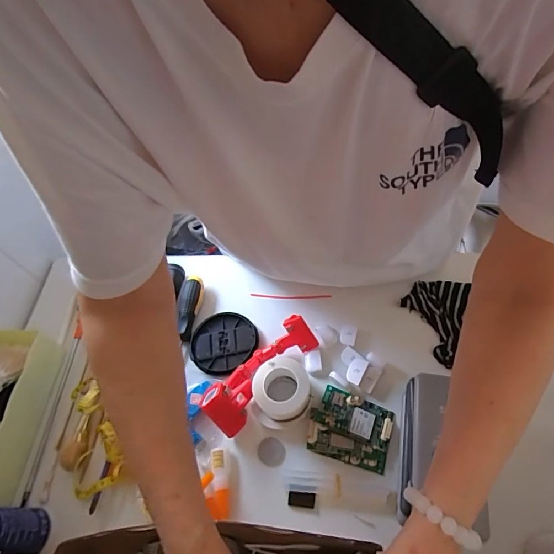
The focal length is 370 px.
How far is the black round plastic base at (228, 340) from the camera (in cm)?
50.4
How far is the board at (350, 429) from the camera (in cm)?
45.1
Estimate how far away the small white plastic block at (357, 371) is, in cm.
47.3
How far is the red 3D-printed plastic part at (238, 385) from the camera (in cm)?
46.2
